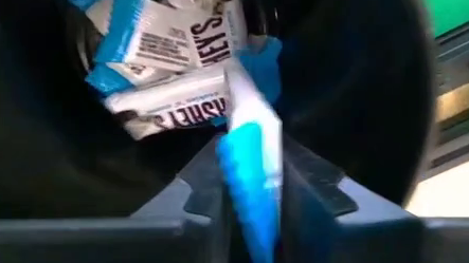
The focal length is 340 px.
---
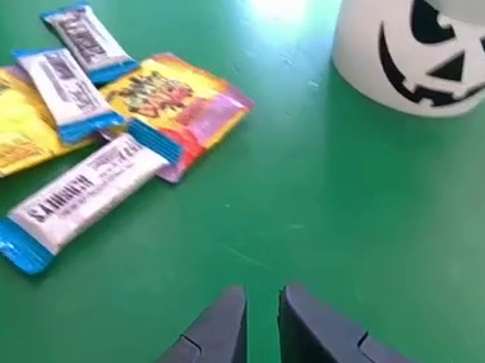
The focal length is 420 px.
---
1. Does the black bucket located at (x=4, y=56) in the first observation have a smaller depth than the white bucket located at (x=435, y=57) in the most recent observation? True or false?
true
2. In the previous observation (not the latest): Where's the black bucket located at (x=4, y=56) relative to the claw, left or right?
left
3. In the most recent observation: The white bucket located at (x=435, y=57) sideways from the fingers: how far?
right 4.2 inches
